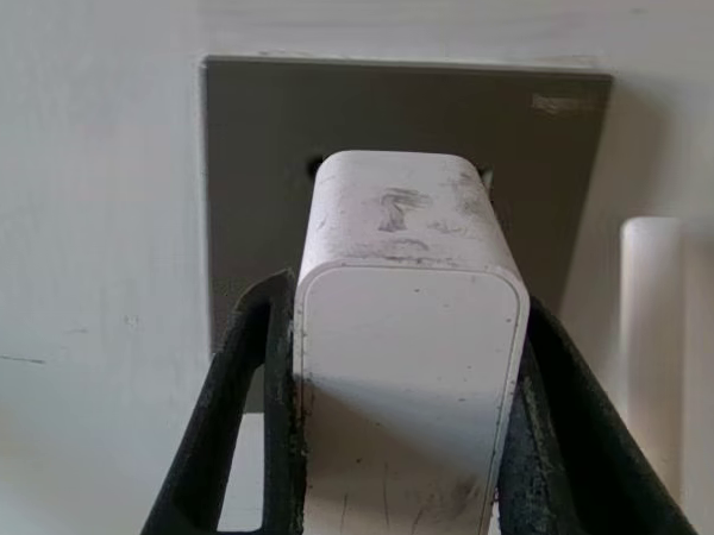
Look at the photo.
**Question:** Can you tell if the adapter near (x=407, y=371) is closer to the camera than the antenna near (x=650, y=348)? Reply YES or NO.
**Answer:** YES

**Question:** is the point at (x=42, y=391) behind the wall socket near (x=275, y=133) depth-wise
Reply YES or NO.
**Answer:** YES

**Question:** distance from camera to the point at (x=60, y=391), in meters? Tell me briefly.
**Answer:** Measured from the camera, the point at (x=60, y=391) is 0.201 meters away.

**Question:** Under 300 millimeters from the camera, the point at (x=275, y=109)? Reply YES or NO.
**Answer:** YES

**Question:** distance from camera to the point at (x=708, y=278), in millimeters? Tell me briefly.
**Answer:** Relative to the camera, the point at (x=708, y=278) sits at a depth of 198 millimeters.

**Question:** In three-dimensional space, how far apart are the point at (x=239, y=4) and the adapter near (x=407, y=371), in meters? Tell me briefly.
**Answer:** Measured point to point, the point at (x=239, y=4) and the adapter near (x=407, y=371) are 0.098 meters apart.

